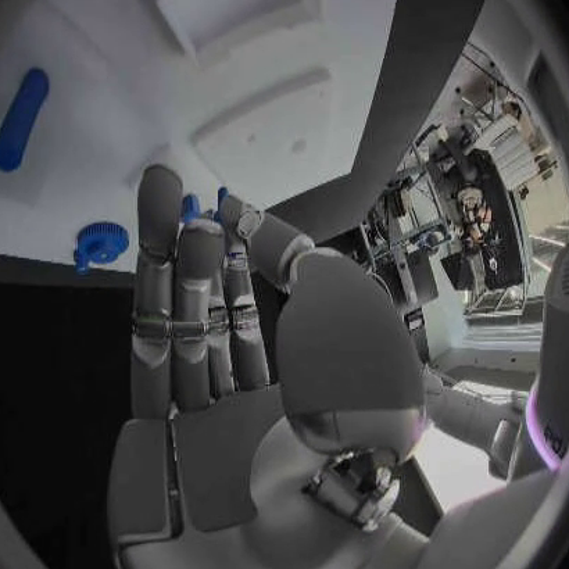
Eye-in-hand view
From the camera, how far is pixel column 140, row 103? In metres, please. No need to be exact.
0.07 m

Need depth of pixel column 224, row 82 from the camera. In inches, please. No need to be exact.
3 in

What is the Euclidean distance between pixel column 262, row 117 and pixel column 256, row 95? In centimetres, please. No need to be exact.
2 cm

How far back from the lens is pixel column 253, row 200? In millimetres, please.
237 mm

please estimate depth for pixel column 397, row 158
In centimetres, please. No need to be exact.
26 cm

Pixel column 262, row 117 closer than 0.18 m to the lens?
yes

